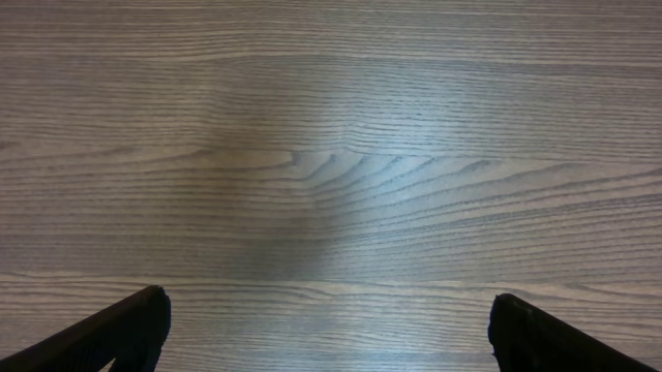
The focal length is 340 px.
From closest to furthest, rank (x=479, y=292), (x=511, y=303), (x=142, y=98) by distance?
(x=511, y=303) → (x=142, y=98) → (x=479, y=292)

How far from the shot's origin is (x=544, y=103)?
1.041 ft

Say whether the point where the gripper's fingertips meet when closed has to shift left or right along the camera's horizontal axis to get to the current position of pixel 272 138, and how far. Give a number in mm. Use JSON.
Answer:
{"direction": "left", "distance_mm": 55}

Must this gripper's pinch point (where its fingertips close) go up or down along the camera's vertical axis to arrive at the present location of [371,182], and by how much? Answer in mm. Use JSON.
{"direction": "up", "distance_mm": 38}

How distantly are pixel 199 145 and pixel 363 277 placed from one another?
0.199 meters

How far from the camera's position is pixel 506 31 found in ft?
1.024

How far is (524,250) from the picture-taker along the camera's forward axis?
0.326 m

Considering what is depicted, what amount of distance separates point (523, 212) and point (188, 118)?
13.01 inches

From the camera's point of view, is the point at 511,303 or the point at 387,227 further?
the point at 387,227

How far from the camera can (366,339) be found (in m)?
0.328

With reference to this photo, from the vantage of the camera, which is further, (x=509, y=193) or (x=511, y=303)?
(x=509, y=193)

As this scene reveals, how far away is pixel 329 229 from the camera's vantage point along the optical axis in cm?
32.0

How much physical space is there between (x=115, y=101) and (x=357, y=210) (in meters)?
0.246

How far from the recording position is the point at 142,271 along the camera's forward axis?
0.317m

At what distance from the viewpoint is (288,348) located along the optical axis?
326mm

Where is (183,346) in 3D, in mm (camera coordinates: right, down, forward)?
(-144, 155, 323)

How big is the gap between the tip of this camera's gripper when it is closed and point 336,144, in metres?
0.232

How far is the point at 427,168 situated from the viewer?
12.54 inches

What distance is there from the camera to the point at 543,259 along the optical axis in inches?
12.89

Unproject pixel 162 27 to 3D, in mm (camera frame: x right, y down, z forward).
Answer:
(-155, -146, 304)

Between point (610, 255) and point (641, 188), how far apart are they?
0.072 meters

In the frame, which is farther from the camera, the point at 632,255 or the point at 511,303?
the point at 632,255

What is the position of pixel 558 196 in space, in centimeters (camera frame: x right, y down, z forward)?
(21.9, 1.0, 32.4)

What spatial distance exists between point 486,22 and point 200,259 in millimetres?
350

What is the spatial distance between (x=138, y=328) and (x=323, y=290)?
255 millimetres

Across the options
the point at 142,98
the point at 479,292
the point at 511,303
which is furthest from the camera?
the point at 479,292

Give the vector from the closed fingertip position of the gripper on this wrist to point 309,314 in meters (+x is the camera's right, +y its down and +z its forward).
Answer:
(-0.021, 0.090, 0.229)
